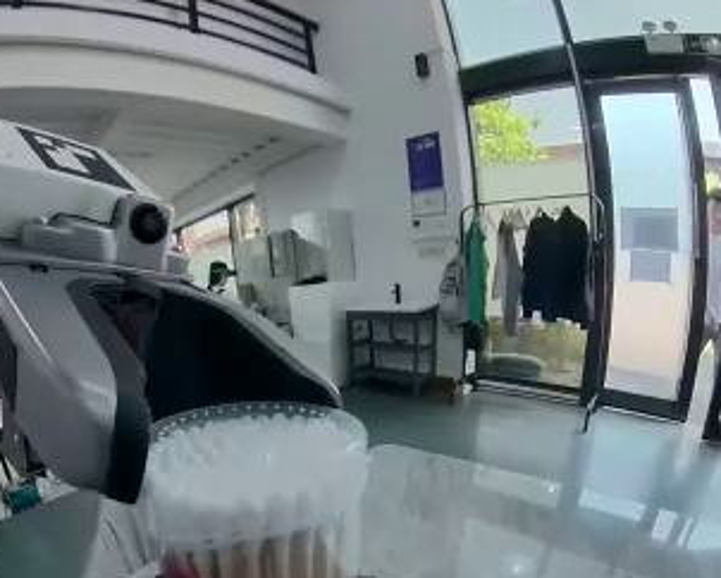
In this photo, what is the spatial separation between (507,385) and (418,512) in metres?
2.938

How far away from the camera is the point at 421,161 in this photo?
3.105m

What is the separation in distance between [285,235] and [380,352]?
4.711 feet

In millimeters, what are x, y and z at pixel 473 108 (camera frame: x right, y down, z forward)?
(969, -1524, 3138)

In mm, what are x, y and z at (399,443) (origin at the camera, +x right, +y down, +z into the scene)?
(270, 913, 2090)

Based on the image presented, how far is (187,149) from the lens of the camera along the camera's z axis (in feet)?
11.813

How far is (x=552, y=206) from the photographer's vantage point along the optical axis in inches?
103.34

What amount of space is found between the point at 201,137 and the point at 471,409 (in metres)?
3.465

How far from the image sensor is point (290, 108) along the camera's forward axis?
296.9 centimetres

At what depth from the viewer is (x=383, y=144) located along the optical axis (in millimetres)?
3295

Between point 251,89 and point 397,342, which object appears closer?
point 251,89

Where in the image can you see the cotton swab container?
(251,552)

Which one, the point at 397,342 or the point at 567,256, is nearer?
the point at 567,256

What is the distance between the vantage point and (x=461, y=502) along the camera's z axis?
42.8cm

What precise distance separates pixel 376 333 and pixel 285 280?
40.65 inches

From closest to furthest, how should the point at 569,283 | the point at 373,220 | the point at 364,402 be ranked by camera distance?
the point at 569,283 < the point at 364,402 < the point at 373,220

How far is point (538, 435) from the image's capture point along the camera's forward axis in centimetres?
213.8

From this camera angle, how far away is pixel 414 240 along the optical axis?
10.404 ft
